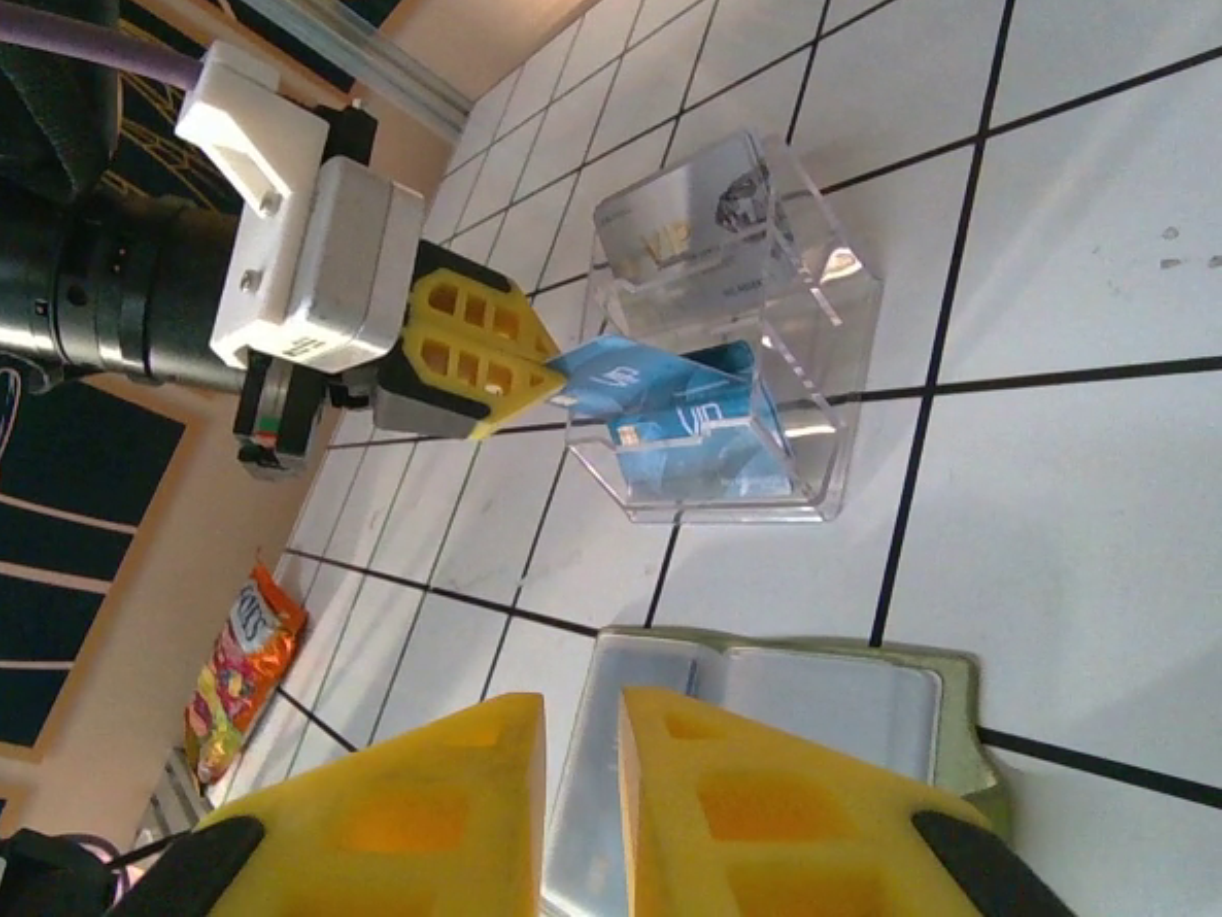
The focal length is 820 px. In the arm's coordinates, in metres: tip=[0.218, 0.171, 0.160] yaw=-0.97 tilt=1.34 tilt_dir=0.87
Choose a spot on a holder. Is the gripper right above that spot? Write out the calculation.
Holder: at (810, 701)
Spot straight below the gripper: below the image
Error right in the image ≈ -0.057 m
Error up in the image ≈ 0.064 m
Image right, in the arm's axes = (cos(yaw), sin(yaw)) = (cos(-0.97), sin(-0.97)) = (0.565, -0.825)
Image up, in the arm's axes = (-sin(yaw), cos(yaw)) = (0.825, 0.565)
Move = error right × image right + error up × image up = -0.057 × (0.565, -0.825) + 0.064 × (0.825, 0.565) = (0.021, 0.083) m
Goal = tip + move = (0.218, 0.171) + (0.021, 0.083) = (0.239, 0.254) m
Length of the move = √(0.021² + 0.083²) = 0.086 m
Lined up (within 0.02 m)? 0.086 ≥ 0.02, so no
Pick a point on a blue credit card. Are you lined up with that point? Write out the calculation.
Blue credit card: at (615, 367)
Spot straight below the gripper: below the image
Error right in the image ≈ -0.064 m
Error up in the image ≈ 0.170 m
Image right, in the arm's axes = (cos(yaw), sin(yaw)) = (cos(-0.97), sin(-0.97)) = (0.565, -0.825)
Image up, in the arm's axes = (-sin(yaw), cos(yaw)) = (0.825, 0.565)
Move = error right × image right + error up × image up = -0.064 × (0.565, -0.825) + 0.170 × (0.825, 0.565) = (0.104, 0.149) m
Goal = tip + move = (0.218, 0.171) + (0.104, 0.149) = (0.322, 0.320) m
Length of the move = √(0.104² + 0.149²) = 0.182 m
Lined up (within 0.02 m)? 0.182 ≥ 0.02, so no
